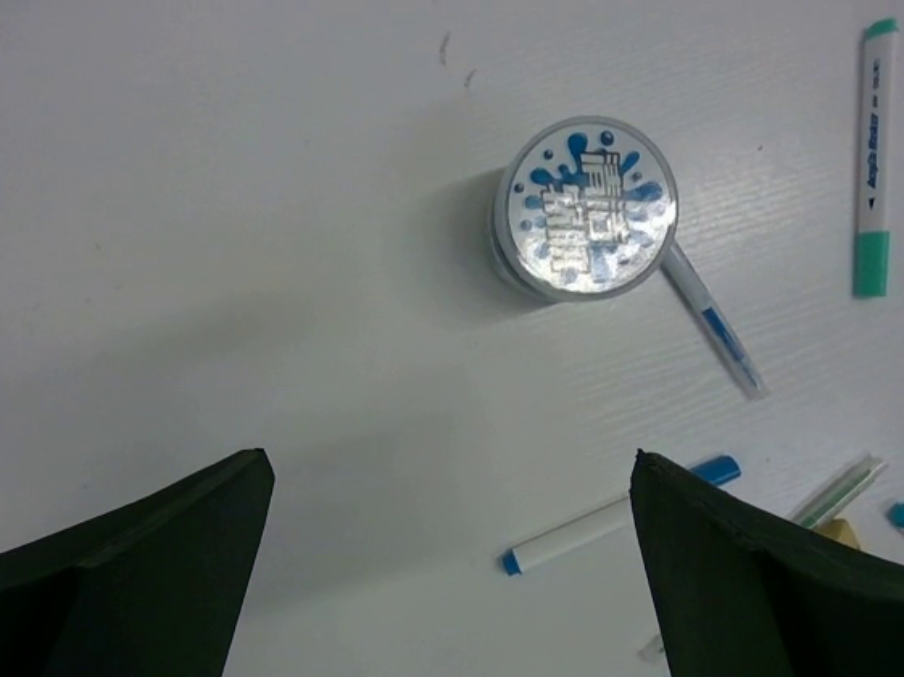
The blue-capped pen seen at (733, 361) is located 0.20 m from the end effector's fingertips.
